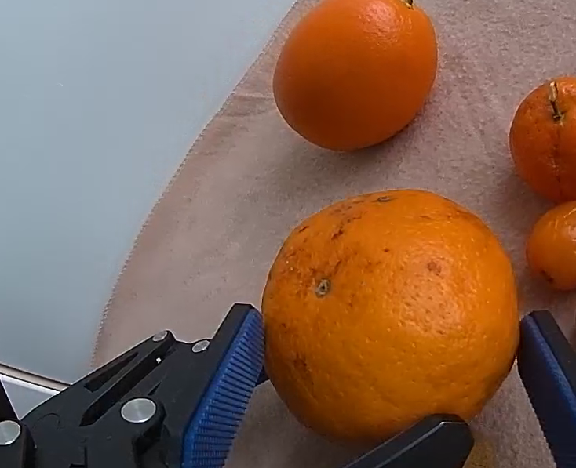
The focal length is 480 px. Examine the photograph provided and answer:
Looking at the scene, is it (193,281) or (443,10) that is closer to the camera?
(443,10)

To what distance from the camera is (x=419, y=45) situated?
17.5 centimetres

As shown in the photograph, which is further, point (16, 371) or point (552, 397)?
point (16, 371)

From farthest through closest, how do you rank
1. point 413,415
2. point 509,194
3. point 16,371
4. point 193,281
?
point 16,371 > point 193,281 > point 509,194 > point 413,415

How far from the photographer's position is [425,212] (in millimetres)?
115

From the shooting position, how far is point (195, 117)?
0.299 meters

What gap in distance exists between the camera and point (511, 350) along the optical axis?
104 millimetres

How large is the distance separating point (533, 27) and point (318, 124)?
103 mm

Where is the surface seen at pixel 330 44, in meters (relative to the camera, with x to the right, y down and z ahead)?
(0.015, -0.074, 0.178)

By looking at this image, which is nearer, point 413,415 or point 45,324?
point 413,415

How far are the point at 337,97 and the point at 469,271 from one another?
0.347ft

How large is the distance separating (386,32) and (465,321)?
0.393 feet

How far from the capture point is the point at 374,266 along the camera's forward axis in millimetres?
106

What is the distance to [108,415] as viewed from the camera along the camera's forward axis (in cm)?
8.2

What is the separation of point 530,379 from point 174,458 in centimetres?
8.0

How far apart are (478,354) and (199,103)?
24.7cm

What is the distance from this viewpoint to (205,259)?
0.865 feet

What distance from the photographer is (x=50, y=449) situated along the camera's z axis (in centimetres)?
7.9

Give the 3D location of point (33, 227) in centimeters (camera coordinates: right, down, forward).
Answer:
(-15.9, -0.1, 27.0)

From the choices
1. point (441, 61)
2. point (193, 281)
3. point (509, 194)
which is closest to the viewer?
point (509, 194)

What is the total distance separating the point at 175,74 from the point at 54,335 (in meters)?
0.192

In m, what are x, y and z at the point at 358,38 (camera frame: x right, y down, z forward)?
(0.025, -0.074, 0.173)

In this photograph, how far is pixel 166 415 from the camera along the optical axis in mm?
84
